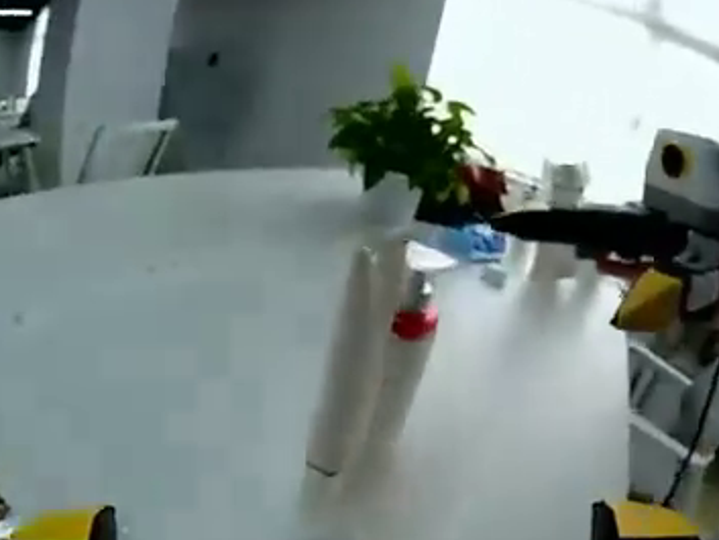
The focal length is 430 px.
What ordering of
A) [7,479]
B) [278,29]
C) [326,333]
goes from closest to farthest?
[7,479]
[326,333]
[278,29]

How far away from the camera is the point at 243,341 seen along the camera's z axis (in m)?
0.432

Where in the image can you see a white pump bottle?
[402, 355]

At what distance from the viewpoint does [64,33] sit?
183.0cm

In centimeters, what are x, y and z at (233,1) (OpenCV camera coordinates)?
(-89.7, -204.6, 267.8)

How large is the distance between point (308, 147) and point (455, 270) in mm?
2109

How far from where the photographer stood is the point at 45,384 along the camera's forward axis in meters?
0.290

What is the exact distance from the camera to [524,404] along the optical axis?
434 millimetres

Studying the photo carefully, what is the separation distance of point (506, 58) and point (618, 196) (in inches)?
36.99

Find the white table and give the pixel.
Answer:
(51, 335)

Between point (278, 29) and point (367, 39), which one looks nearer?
point (367, 39)

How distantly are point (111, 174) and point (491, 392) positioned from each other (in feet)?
3.698

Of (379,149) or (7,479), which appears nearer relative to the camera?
(7,479)

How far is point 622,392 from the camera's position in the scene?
1.663ft

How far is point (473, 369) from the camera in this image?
483mm

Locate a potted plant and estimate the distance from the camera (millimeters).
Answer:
(408, 143), 955 millimeters

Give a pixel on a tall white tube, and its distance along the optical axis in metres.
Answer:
(343, 359), 0.220 metres

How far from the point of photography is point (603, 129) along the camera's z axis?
1917mm

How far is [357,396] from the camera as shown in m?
0.231

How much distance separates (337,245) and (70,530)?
2.388 feet

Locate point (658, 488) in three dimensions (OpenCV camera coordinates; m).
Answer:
(0.712, 0.474, 0.730)
